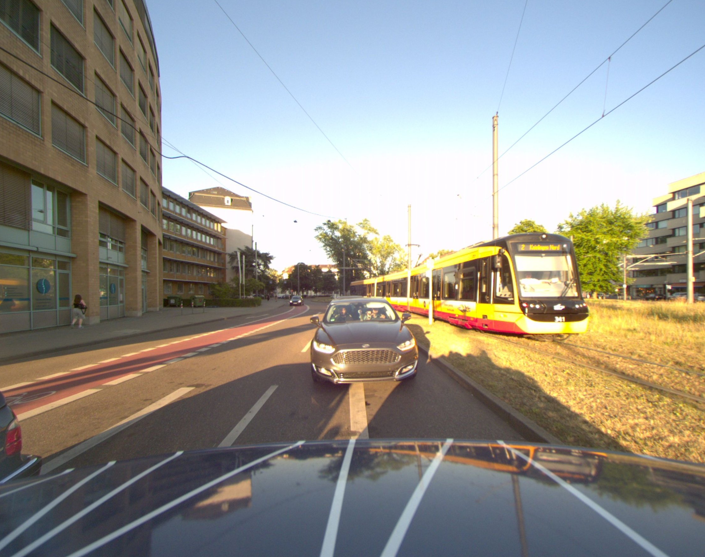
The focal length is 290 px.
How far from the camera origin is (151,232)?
78.4 ft

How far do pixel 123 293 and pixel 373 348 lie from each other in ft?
73.3

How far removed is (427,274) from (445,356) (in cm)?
715

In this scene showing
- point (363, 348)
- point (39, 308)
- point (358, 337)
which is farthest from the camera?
point (39, 308)

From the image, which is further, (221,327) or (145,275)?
(145,275)

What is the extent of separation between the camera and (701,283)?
5635 centimetres

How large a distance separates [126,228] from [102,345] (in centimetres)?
1288

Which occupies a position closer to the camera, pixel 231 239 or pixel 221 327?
pixel 221 327

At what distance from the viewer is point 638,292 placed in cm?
7655

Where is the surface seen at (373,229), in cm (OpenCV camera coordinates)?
(538, -1214, 7305)

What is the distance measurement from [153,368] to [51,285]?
38.5 feet

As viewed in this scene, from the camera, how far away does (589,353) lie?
7672 mm

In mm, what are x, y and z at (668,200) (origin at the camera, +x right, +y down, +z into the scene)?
(75773, -18444, 70036)

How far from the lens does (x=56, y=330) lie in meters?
13.3

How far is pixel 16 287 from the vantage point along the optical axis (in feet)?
39.1

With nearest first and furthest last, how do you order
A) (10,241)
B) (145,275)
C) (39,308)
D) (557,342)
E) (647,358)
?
(647,358), (557,342), (10,241), (39,308), (145,275)

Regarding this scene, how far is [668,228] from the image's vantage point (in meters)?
63.5

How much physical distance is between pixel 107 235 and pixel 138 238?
306 cm

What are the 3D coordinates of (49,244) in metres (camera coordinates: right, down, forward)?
(-14.20, -1.57, 13.67)

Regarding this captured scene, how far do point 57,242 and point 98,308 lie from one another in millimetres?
3762

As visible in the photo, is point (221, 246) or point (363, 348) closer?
point (363, 348)

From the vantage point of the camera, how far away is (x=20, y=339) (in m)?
11.1

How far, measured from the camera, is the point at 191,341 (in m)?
11.1
